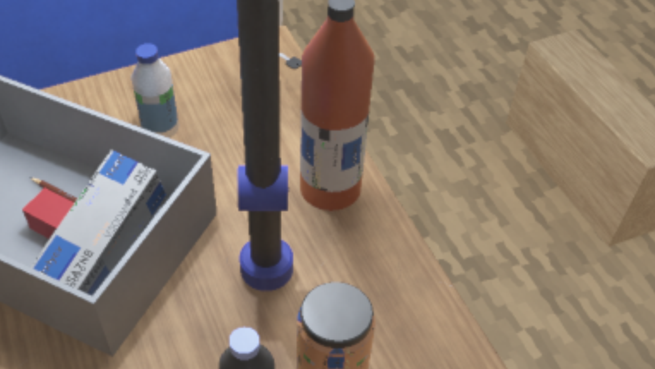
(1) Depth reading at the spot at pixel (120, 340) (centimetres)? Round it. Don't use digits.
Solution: ninety-five centimetres
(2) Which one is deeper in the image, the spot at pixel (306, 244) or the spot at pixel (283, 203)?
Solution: the spot at pixel (306, 244)
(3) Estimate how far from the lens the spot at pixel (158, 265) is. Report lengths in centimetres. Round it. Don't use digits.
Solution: ninety-eight centimetres
